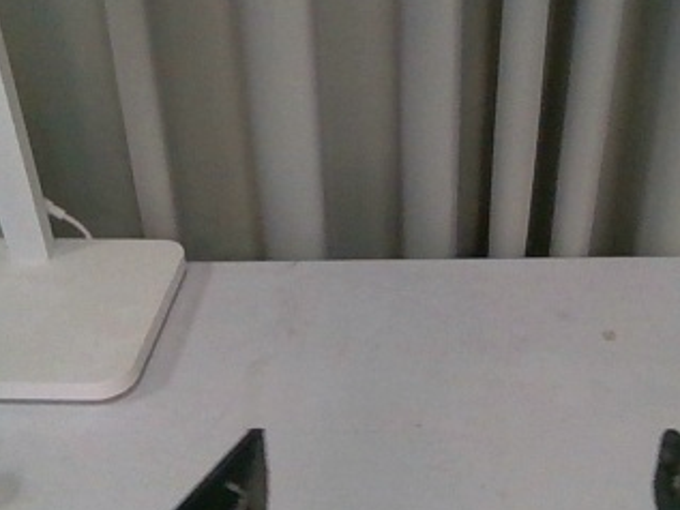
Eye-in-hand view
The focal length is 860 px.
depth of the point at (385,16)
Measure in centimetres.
About 56.1 centimetres

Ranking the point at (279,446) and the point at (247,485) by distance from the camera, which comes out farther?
The point at (279,446)

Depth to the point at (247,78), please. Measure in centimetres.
About 58.1 centimetres

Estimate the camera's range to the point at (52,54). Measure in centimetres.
About 59.6 centimetres

